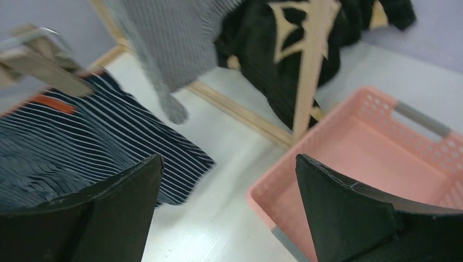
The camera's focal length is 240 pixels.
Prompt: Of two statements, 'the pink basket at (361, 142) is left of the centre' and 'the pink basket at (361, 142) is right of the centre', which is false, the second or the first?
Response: the first

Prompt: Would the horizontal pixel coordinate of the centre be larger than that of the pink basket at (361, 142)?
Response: no

